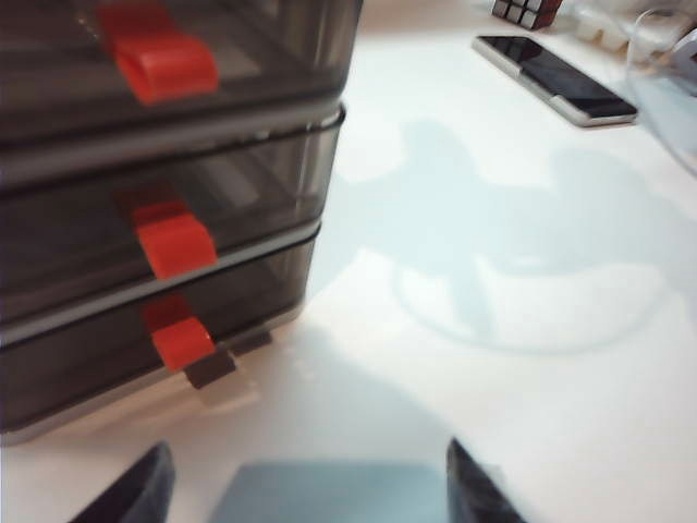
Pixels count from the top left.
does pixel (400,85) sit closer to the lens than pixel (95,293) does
no
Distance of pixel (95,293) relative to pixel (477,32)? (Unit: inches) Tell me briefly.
I get 20.5 inches.
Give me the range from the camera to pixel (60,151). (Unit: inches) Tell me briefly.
Estimated at 4.2 inches.
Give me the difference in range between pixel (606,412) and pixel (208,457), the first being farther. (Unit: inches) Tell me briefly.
The gap is 1.7 inches.
